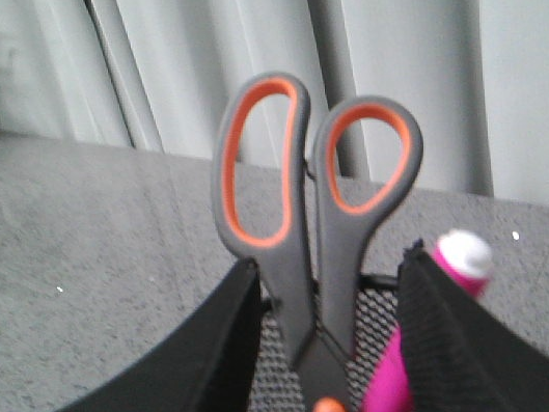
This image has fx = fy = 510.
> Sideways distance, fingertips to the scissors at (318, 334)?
Left: 0.4 cm
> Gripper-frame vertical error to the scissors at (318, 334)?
Down: 0.9 cm
